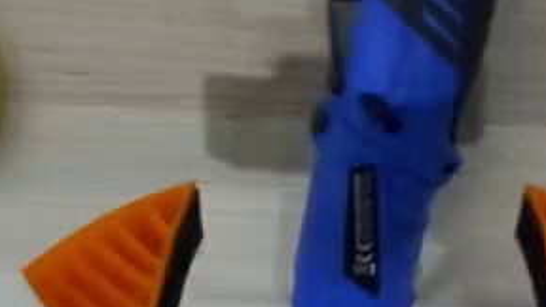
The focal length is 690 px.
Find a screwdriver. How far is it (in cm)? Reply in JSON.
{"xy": [380, 167], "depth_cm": 24.4}
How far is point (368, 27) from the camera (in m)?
0.23
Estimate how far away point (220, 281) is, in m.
0.31
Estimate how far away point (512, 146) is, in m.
0.28
